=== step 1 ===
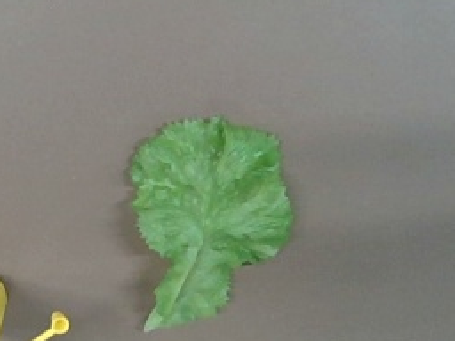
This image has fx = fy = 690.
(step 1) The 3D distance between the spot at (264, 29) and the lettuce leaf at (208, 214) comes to 0.14 m.
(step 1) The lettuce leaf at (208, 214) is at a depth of 0.51 m.
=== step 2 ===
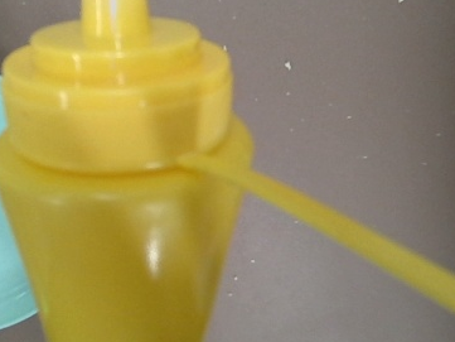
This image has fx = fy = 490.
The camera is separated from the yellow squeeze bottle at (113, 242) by 0.08 m.
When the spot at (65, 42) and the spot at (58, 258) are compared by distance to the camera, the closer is the spot at (58, 258).
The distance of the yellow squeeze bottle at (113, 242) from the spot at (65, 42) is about 0.05 m.
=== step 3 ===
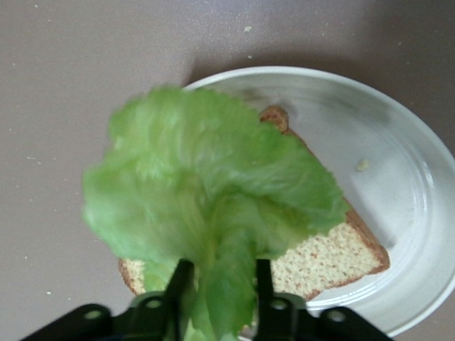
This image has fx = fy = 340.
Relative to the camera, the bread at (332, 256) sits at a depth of 0.19 m.
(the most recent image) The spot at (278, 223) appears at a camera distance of 0.14 m.
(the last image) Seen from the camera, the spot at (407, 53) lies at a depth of 0.15 m.
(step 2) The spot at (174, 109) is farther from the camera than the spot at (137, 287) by 0.18 m.
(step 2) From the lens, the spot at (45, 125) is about 0.09 m away.
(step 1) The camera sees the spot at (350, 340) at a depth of 0.56 m.
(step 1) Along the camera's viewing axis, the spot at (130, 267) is 0.52 m out.
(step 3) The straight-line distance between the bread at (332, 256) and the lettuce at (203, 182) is 0.10 m.
